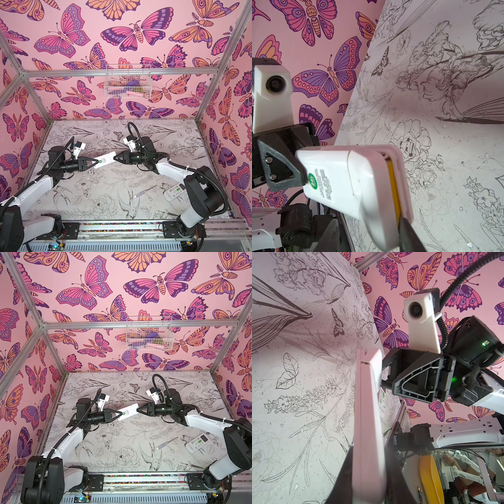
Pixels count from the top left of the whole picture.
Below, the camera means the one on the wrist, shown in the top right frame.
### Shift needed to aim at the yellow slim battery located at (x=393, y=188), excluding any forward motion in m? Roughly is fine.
right 0.02 / up 0.02

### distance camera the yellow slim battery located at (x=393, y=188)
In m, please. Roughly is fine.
0.09

